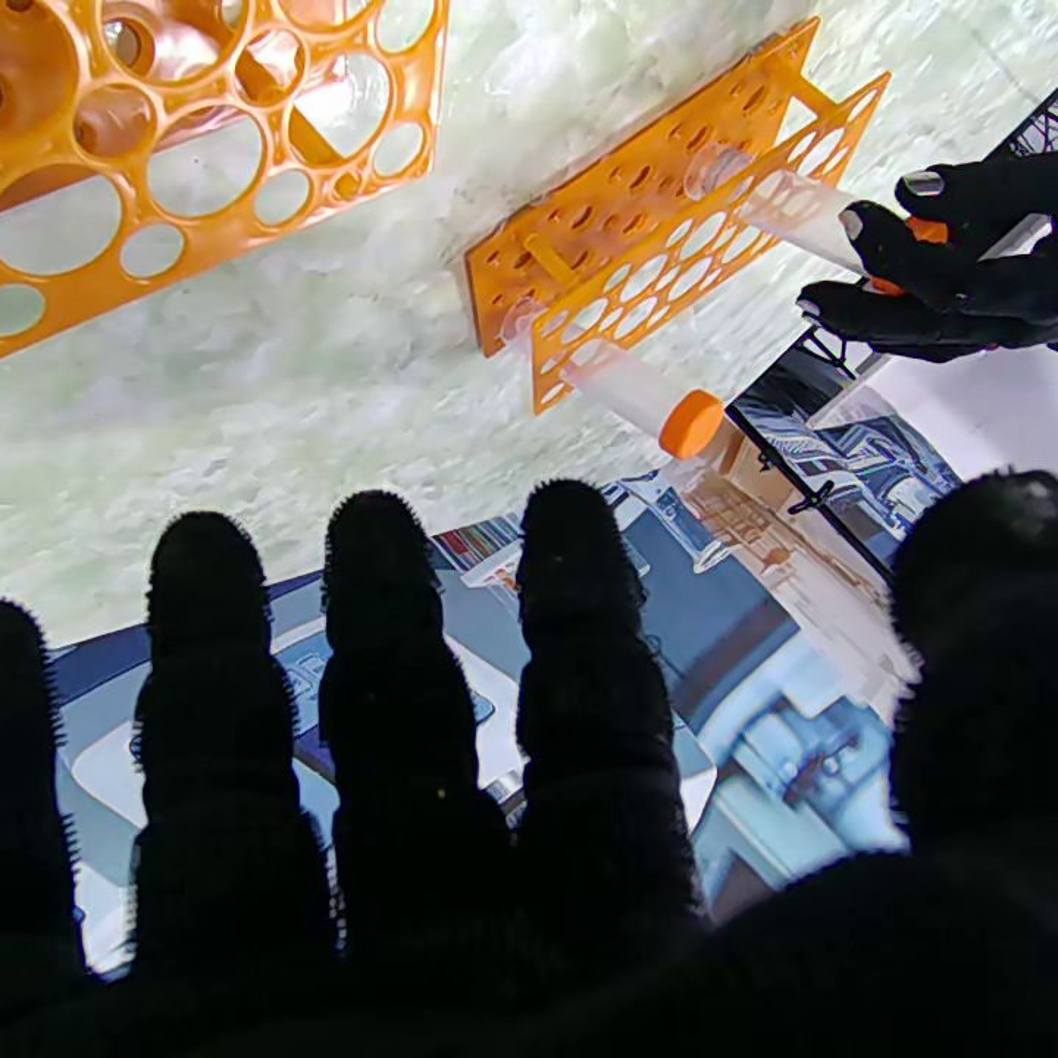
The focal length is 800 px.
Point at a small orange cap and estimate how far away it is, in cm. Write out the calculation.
Position in the image: (688, 435)
Opposite edges: (673, 454), (712, 396)
Apparent size = sqrt((712 - 673)**2 + (454 - 396)**2) = 70 px
True size ~ 3.3 cm
Depth = focal length * true size / apparent size = 800 * 3.3 / 70 = 37.7 cm
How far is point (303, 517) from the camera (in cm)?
51.2
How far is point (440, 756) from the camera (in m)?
0.11
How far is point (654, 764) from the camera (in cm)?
10.6
